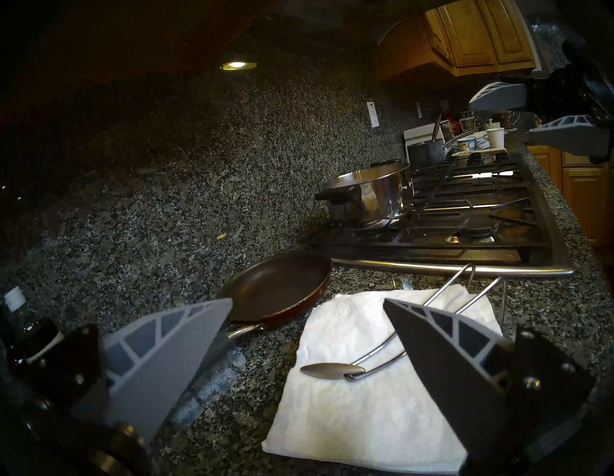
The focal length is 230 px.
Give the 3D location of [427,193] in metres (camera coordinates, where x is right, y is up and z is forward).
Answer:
(0.328, 0.122, 0.609)

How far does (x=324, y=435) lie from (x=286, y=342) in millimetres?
169

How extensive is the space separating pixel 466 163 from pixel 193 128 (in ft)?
3.07

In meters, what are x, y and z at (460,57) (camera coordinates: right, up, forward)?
(0.994, 1.170, 1.228)

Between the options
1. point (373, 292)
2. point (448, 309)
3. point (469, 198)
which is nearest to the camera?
point (448, 309)

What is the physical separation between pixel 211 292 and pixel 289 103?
53.5cm

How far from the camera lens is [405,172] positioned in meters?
0.45

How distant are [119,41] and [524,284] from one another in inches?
24.74

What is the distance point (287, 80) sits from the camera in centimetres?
61.4

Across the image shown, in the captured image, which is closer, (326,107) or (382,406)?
(382,406)

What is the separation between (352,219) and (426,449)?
1.334ft

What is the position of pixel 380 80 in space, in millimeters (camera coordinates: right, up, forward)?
(362, 766, 1040)

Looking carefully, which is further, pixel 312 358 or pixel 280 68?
pixel 280 68

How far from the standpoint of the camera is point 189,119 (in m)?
0.43

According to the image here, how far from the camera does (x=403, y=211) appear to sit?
0.48 m

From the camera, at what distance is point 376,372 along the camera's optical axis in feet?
0.58

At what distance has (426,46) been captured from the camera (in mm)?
832

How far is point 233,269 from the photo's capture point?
50.8 centimetres

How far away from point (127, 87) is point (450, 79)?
167.7cm

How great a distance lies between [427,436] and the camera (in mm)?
120

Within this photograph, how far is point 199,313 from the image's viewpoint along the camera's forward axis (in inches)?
3.37

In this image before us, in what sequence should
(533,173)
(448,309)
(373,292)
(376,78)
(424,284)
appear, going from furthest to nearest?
(376,78)
(533,173)
(424,284)
(373,292)
(448,309)

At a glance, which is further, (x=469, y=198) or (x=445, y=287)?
(x=469, y=198)
